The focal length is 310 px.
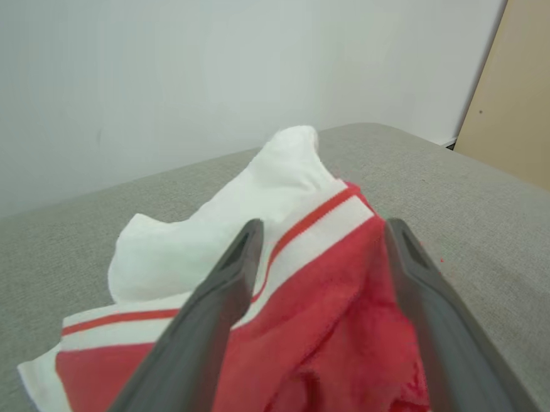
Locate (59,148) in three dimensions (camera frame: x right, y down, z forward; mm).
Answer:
(-272, -72, 424)

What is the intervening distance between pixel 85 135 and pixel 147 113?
0.09m

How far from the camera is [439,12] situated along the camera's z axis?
76.4 centimetres

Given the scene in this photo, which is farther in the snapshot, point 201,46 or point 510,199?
point 201,46

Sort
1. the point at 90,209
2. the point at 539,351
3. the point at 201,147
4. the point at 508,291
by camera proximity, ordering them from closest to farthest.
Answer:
1. the point at 539,351
2. the point at 508,291
3. the point at 90,209
4. the point at 201,147

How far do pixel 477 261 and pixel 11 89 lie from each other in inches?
21.13

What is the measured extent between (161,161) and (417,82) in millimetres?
709

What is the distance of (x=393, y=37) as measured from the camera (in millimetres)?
703

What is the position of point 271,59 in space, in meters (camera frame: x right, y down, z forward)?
(-0.005, -0.262, 0.560)

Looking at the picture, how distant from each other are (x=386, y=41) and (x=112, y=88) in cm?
58.5

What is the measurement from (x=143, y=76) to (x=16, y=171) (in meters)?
0.20

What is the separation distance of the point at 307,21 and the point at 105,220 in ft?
1.62

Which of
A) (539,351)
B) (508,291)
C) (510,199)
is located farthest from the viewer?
(510,199)

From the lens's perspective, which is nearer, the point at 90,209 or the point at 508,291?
the point at 508,291

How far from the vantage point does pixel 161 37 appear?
444 millimetres

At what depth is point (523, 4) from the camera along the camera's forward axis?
0.75 m

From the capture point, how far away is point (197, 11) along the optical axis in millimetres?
458

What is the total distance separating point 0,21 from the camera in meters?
0.34

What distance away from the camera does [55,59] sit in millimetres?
385

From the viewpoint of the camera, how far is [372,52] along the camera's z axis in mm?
678

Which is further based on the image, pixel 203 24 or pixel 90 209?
pixel 203 24

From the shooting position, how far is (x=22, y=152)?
40.0 centimetres

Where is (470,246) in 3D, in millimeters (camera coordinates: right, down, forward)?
(210, 44, 300)
